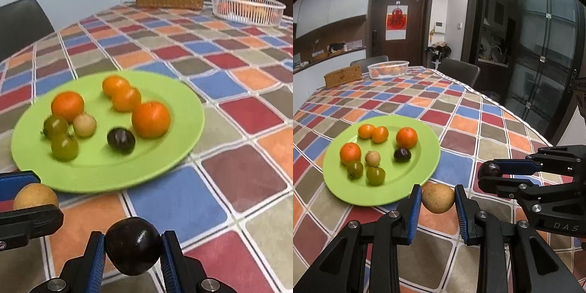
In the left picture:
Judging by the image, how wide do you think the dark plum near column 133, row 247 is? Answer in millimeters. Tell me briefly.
Something like 27 millimeters.
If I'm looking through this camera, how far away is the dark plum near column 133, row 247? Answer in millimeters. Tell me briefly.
Roughly 112 millimeters from the viewpoint.
